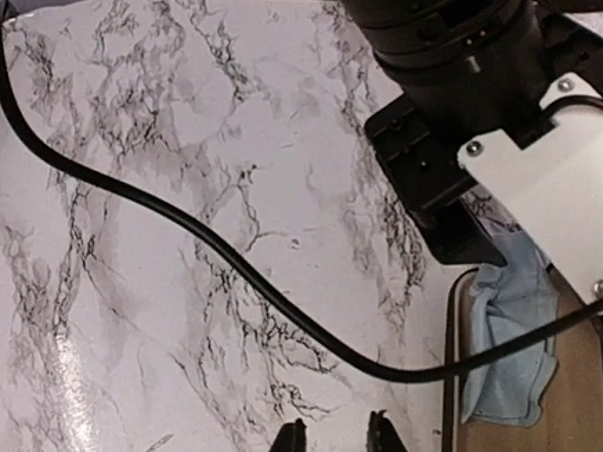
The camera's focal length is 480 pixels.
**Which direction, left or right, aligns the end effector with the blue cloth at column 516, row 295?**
Confirmed: right.

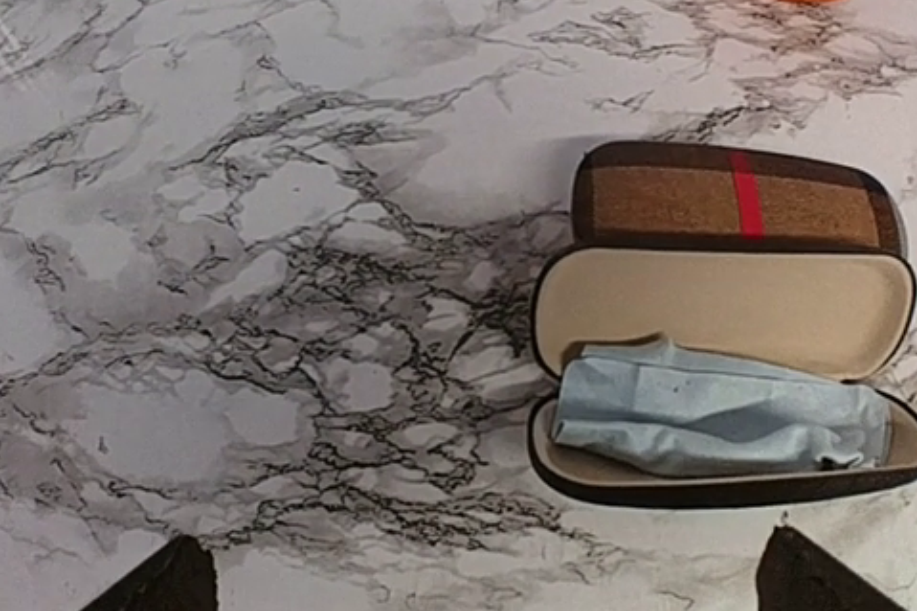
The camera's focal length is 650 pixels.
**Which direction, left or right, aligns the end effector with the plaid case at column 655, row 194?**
Confirmed: right.

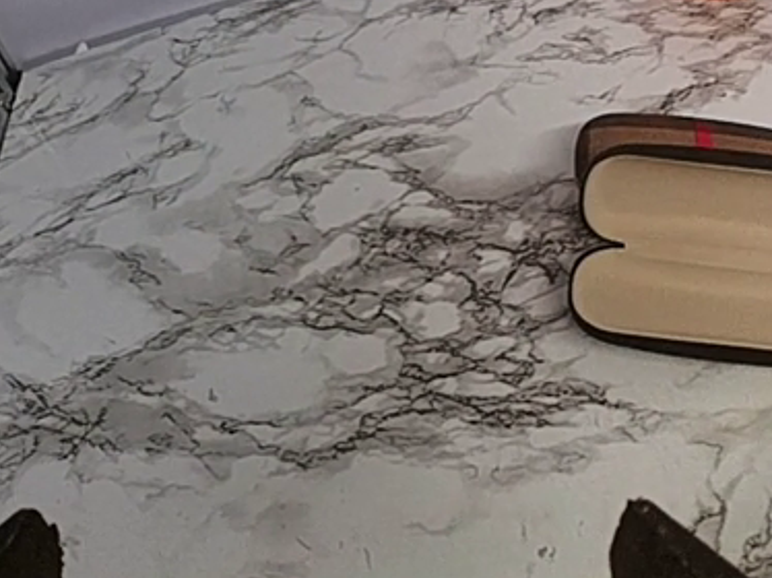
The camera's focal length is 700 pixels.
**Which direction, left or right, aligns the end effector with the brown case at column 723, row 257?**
Confirmed: right.

